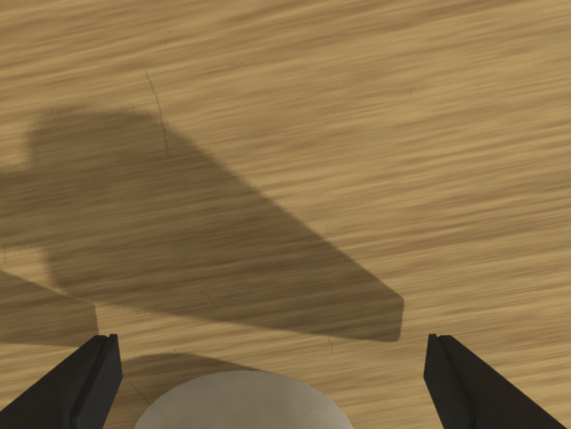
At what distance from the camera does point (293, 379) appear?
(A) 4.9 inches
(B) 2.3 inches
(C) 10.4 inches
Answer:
(A) 4.9 inches
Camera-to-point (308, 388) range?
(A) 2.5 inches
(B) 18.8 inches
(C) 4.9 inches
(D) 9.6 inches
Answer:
(C) 4.9 inches
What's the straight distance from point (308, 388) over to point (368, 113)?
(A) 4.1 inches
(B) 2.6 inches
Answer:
(B) 2.6 inches
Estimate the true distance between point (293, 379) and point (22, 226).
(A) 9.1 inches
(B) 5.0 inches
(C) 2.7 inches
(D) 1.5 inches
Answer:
(C) 2.7 inches
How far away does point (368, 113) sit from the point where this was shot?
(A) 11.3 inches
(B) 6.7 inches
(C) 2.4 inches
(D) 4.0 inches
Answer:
(D) 4.0 inches
